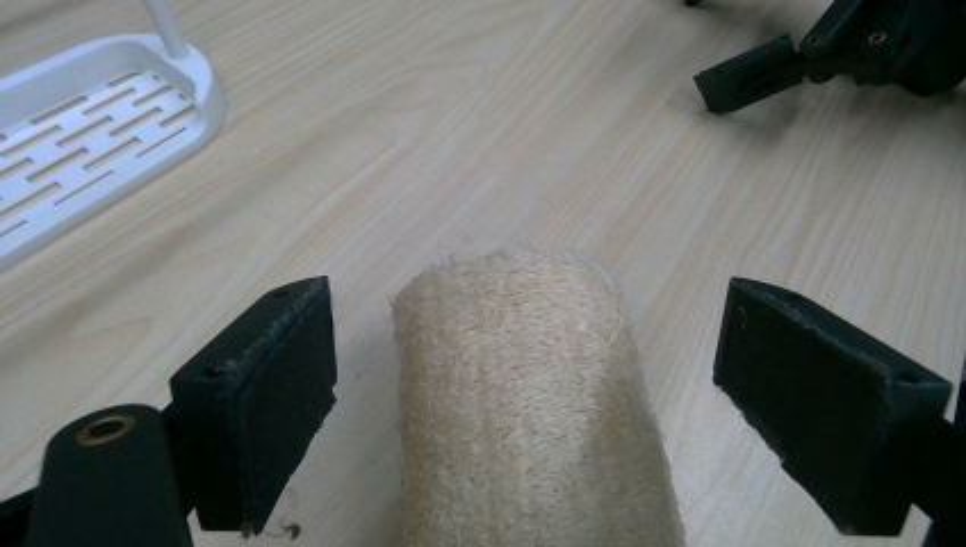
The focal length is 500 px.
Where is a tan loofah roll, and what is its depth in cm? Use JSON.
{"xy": [534, 468], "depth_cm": 9.5}
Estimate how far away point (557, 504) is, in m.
0.09
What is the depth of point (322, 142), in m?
0.21
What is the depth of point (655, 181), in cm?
21.7
